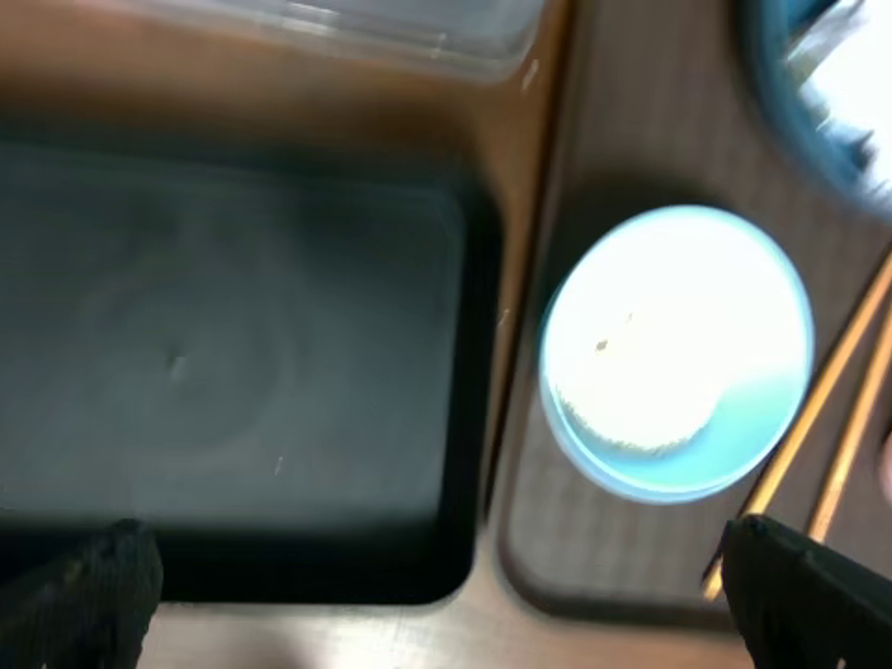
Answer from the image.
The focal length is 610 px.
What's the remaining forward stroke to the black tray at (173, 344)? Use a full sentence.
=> In the gripper's forward direction, the gap from the tips to the black tray at (173, 344) measures 16.5 centimetres.
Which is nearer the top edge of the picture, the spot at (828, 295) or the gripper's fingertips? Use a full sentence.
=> The spot at (828, 295) is nearer the top of the picture than the gripper's fingertips.
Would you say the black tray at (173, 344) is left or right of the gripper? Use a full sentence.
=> To reach the black tray at (173, 344), the hand has to go left.
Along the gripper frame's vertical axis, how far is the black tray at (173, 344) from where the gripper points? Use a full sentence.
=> The up/down move of the end effector in its own frame that lines it up with the black tray at (173, 344) is 4.8 centimetres down.
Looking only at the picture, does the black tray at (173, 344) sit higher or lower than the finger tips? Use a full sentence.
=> The black tray at (173, 344) is higher in the picture.
